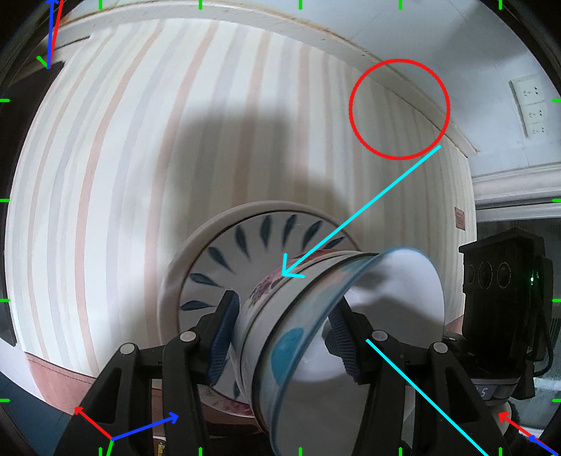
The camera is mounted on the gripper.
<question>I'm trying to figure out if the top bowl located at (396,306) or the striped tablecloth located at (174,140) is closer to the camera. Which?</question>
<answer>The nearer one is the top bowl.</answer>
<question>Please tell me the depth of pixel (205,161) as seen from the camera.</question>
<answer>18.4 cm, roughly.</answer>
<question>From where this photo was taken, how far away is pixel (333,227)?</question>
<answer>Maybe 18.5 cm.</answer>
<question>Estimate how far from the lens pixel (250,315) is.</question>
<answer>About 9.0 cm.</answer>
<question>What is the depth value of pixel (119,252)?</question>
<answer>Estimated at 15.2 cm.</answer>
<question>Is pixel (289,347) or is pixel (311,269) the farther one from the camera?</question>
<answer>That's pixel (311,269).</answer>
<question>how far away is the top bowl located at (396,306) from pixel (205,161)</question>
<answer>~19.6 cm</answer>
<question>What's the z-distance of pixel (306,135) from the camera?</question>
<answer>I'd say 22.4 cm.</answer>
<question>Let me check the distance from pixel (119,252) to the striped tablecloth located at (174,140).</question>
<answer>I get 11.5 cm.</answer>
